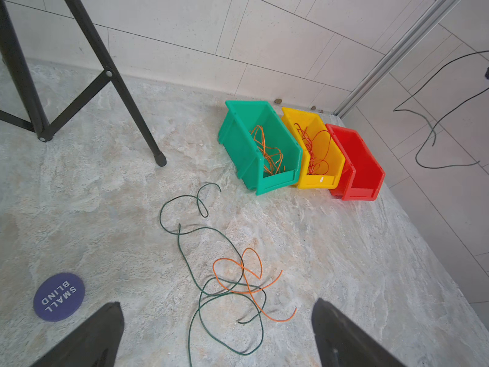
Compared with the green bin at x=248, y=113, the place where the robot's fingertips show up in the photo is lower.
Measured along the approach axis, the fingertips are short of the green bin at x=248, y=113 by 41.3 cm.
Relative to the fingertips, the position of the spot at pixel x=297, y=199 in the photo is higher.
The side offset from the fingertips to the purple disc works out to 17.9 cm to the left.
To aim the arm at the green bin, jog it 6.5 cm to the right and 2.9 cm up.
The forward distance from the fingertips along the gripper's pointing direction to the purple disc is 9.2 cm.
